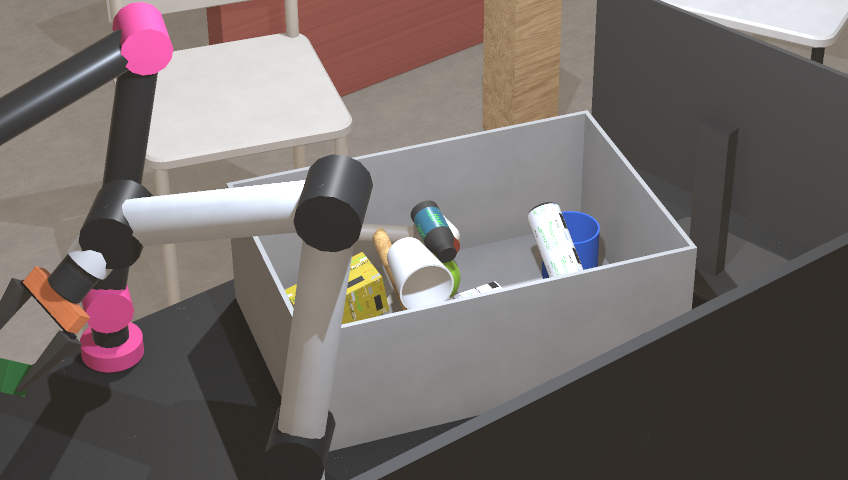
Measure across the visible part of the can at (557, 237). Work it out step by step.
Physical size: about 5.1 cm
Edges: (538, 245), (569, 233)
Size in pixels = sqrt((569 - 538)^2 + (245 - 233)^2) = 33 px
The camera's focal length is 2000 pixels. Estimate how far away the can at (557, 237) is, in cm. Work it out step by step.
Depth = focal length * physical size / size in pixels = 2000 * 5.1 / 33 = 309.1 cm
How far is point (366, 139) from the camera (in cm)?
490.7
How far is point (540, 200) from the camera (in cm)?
327.2
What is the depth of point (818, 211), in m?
3.02
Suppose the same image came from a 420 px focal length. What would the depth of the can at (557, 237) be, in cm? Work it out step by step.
Depth = focal length * physical size / size in pixels = 420 * 5.1 / 33 = 64.9 cm
